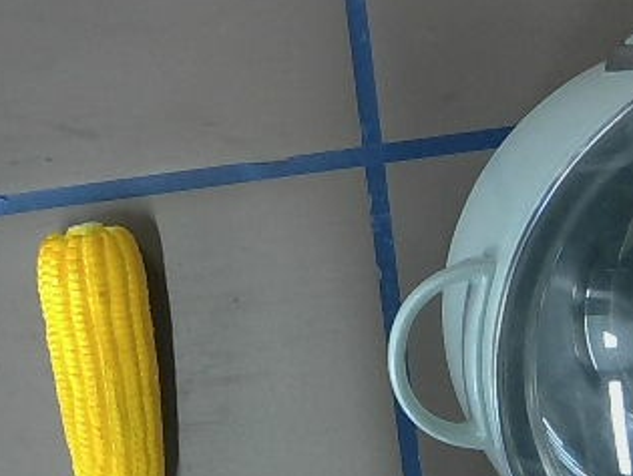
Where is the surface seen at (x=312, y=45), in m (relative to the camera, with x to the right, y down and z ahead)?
(-0.002, -0.095, 0.457)

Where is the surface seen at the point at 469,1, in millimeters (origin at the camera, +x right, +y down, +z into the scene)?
(74, -115, 454)

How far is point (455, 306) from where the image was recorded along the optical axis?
37.8cm

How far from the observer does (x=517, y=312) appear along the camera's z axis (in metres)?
0.336

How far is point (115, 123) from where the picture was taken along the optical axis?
0.464 meters

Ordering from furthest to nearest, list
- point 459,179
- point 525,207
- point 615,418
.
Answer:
point 459,179 > point 615,418 > point 525,207

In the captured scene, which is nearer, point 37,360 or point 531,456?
point 531,456

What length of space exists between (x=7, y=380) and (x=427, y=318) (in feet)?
0.727

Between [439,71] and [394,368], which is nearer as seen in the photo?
[394,368]

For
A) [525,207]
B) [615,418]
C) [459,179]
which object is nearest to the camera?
[525,207]

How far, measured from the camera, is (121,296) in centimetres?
43.4

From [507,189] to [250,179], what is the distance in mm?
147

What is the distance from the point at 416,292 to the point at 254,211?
14.3 cm

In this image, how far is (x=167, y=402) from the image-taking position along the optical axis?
484mm

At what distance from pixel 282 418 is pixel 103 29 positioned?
0.218 meters

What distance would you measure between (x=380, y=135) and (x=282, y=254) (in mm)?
77

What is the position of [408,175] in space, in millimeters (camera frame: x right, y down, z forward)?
(46, -31, 466)

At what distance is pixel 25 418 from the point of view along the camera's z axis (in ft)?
1.594

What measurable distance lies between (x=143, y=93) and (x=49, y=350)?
0.468 feet

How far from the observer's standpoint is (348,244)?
1.545ft

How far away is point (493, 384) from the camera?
338 millimetres

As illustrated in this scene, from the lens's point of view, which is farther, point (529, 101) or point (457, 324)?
point (529, 101)

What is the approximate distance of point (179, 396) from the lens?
0.484 m
